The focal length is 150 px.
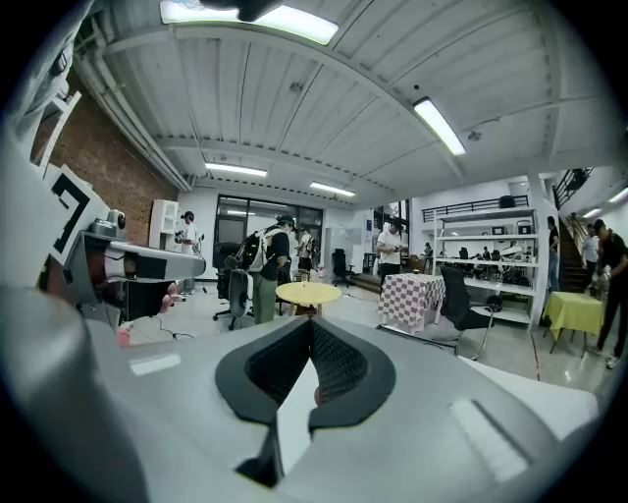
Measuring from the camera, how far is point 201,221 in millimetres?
3714

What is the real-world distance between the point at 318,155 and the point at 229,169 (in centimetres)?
174.9

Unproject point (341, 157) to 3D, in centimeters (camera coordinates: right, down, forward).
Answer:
(57.2, -172.8, 261.6)

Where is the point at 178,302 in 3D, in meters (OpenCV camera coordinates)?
(-2.465, 1.020, 2.082)

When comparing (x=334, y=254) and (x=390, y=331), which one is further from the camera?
(x=334, y=254)

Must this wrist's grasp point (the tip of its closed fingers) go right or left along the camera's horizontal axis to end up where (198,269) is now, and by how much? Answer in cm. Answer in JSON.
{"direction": "left", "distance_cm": 12.7}

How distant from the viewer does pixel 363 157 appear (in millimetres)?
2535

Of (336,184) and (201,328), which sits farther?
(336,184)

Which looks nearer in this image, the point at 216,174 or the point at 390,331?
the point at 390,331

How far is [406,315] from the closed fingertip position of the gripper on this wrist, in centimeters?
213.8

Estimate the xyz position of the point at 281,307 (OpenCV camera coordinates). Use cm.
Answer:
(-52.8, 103.3, 236.6)

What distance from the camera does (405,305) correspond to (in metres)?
1.68

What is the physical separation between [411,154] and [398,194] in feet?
5.74

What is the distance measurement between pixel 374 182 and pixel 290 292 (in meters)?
3.53

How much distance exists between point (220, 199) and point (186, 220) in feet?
5.42

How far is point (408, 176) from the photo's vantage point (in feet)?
9.60

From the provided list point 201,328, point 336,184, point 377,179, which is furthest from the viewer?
point 336,184

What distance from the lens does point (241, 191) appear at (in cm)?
407.0

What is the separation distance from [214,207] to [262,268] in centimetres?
367.5

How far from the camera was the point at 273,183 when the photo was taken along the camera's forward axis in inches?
158.47

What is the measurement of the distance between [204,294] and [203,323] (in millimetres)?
1338

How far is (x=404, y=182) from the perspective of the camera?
3253mm

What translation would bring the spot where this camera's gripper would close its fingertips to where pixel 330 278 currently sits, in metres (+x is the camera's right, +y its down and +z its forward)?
(0.575, 0.976, 4.596)

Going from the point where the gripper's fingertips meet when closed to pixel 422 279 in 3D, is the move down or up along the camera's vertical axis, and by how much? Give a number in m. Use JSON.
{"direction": "down", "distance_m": 0.382}

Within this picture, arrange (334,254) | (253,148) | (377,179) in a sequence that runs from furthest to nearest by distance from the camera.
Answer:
1. (334,254)
2. (377,179)
3. (253,148)

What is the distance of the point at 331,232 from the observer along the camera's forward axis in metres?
4.82

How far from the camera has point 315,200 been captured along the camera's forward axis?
500.0 cm
